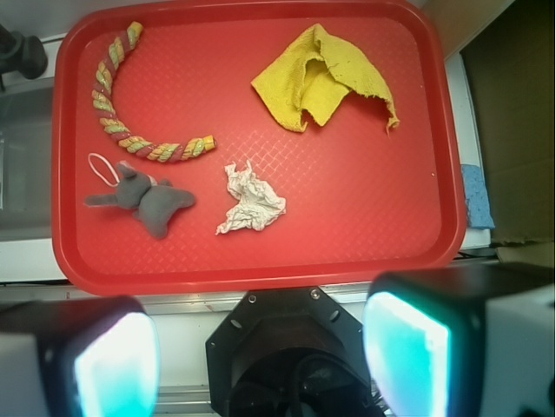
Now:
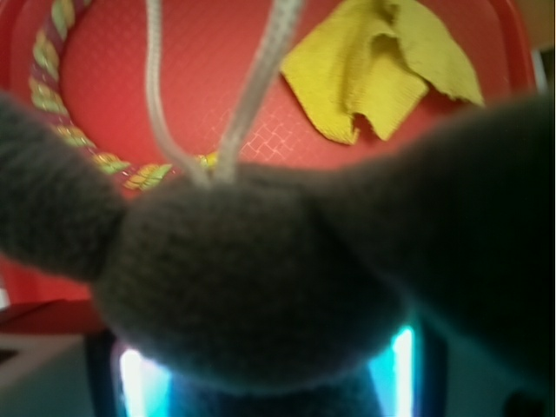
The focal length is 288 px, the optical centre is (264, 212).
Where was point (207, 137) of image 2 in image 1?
[204, 129]
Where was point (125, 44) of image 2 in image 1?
[155, 73]
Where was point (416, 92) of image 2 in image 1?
[342, 94]
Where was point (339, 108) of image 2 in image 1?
[292, 108]
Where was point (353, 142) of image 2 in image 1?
[303, 129]
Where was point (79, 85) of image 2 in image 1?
[124, 97]
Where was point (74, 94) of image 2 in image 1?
[120, 102]
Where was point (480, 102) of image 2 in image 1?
[388, 98]
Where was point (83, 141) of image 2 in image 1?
[124, 128]
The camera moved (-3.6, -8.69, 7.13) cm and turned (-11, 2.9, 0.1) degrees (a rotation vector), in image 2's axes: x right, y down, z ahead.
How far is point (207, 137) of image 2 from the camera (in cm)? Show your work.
In image 1: (204, 129)
Lens distortion: small
Corrected for the turn = (204, 129) rotated by (11, -2.9, -0.1) degrees = (183, 63)
Shift in y = 63 - 137 = -74 px
Pixels from centre = 63 - 212 = -149 px
Depth = (focal length * move down - pixels from centre * move ahead) / shift = (288 * (-8.69) - (-149) * 7.13) / (-74) = (-2502.72 - (-1062.37)) / (-74) = -1440.35 / (-74) = 19.5 cm
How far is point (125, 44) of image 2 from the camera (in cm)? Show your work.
In image 1: (155, 73)
Lens distortion: too large to triangulate
Estimated depth ≈ 18.2 cm
